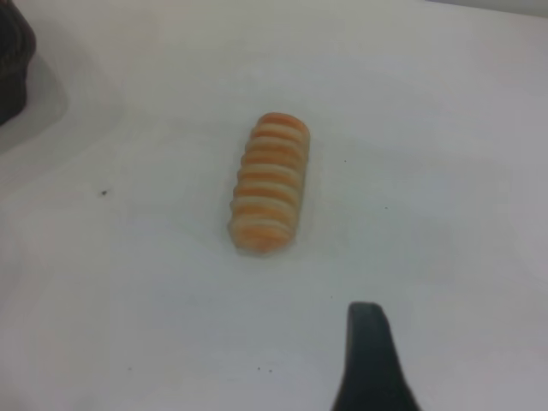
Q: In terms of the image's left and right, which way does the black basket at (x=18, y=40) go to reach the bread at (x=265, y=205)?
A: Right.
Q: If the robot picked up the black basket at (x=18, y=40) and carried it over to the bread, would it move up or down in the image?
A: Down.
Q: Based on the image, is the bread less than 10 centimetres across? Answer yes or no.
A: Yes.
